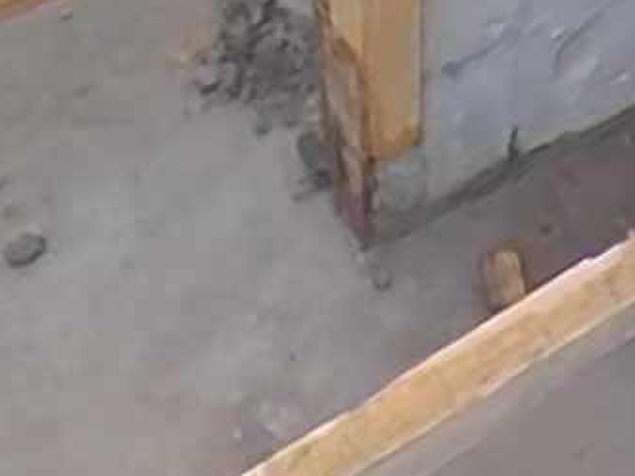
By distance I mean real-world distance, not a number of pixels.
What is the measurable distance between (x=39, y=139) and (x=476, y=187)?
1.467 ft

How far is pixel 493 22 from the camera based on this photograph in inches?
46.67

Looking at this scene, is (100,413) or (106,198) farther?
(106,198)

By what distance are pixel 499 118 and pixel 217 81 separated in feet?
1.07

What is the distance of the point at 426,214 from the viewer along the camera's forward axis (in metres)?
1.32

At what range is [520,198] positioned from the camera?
4.496 feet

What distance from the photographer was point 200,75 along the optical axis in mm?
1463

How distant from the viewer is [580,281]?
2.706ft

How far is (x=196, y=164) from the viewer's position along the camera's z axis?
1.42m

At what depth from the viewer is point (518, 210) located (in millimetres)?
1368

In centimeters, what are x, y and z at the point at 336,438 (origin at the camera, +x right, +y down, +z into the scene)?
(1.1, 11.9, 83.9)

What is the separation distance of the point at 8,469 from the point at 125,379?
5.08 inches

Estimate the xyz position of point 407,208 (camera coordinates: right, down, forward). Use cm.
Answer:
(8.3, -2.8, 129.6)

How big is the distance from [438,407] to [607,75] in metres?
0.59

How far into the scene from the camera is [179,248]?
1362mm

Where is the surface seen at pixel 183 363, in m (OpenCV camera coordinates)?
(-0.123, 0.115, 1.276)

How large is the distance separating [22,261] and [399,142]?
39.2cm

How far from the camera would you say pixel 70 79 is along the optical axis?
1.46 metres

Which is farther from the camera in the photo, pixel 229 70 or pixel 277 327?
pixel 229 70

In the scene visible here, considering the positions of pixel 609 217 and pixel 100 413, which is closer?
pixel 100 413

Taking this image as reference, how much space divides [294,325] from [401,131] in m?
0.22
